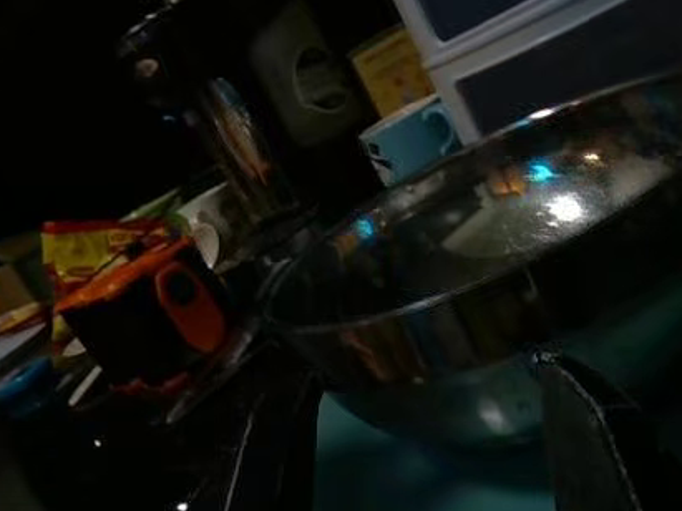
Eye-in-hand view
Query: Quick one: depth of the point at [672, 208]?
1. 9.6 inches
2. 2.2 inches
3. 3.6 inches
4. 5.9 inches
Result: 4
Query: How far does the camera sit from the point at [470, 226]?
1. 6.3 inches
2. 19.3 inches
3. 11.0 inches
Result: 3
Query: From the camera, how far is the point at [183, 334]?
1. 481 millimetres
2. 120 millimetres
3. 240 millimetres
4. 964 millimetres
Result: 1
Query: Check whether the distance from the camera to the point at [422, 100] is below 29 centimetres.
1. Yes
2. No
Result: 2
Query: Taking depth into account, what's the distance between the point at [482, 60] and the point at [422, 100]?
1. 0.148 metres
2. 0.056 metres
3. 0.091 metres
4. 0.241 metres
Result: 4
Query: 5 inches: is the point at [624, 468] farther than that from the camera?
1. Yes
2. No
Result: 2
